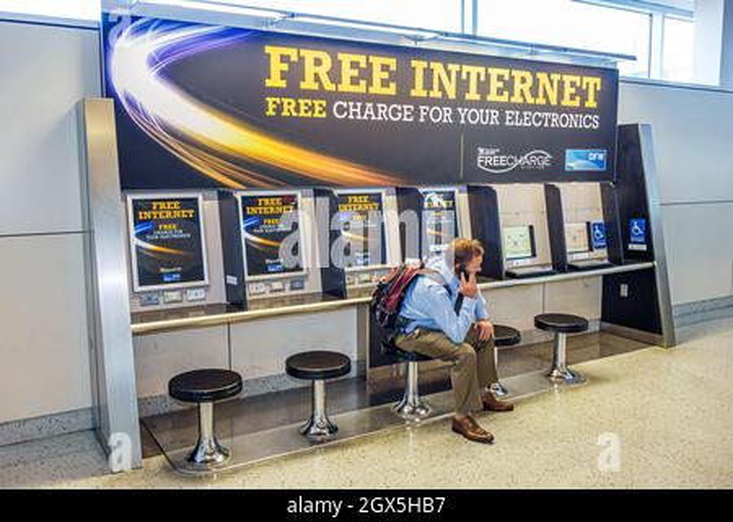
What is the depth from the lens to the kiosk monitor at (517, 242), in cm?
499.6
